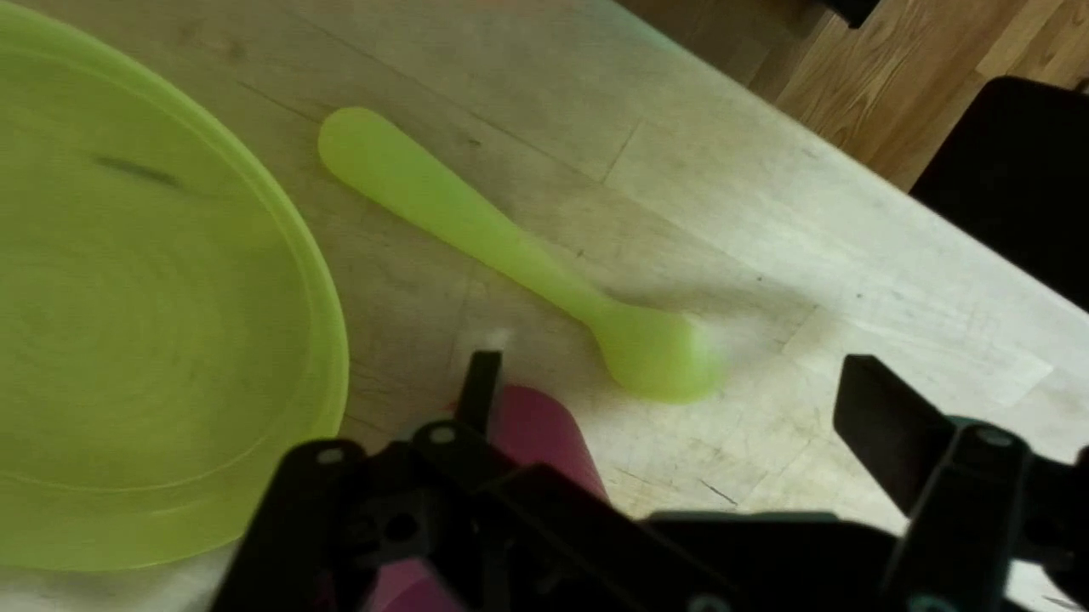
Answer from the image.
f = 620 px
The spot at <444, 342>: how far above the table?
0 in
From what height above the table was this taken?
7 in
